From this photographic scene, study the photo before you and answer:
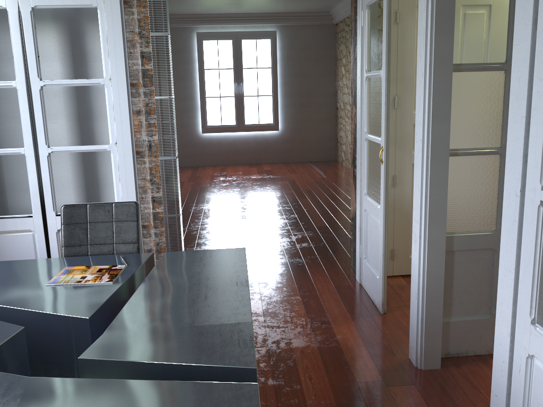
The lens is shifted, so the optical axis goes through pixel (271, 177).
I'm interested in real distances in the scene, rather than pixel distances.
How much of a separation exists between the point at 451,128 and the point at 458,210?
17.5 inches

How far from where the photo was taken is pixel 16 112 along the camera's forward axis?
3363 millimetres

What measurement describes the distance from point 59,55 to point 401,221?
283 cm

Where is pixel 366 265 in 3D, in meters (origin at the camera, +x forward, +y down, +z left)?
(3.50, 0.66, -0.70)

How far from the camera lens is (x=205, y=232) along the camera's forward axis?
202 inches

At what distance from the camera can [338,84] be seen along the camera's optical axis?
31.4 ft

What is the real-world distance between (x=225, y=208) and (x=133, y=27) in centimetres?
349

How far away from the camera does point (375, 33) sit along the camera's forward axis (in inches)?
122

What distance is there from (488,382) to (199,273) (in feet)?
5.20

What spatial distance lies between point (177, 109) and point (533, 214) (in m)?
8.60

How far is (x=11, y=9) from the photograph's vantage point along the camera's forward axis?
9.56 feet

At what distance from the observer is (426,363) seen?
253cm

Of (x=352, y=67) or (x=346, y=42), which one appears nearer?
(x=352, y=67)

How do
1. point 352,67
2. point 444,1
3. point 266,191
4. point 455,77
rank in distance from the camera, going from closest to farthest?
1. point 444,1
2. point 455,77
3. point 352,67
4. point 266,191

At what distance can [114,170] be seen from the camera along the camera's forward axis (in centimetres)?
314

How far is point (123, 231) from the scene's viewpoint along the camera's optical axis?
8.62 ft

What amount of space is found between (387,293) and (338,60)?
678 cm

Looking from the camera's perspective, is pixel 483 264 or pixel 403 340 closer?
pixel 483 264

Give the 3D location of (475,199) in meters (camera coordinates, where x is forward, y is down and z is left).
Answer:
(2.51, 0.12, -1.09)

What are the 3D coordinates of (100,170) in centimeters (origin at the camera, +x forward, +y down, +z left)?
(349, -5, 127)

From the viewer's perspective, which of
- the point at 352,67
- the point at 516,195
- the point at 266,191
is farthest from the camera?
the point at 266,191

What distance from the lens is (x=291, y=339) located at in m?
2.89

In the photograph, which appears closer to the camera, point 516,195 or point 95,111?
point 516,195
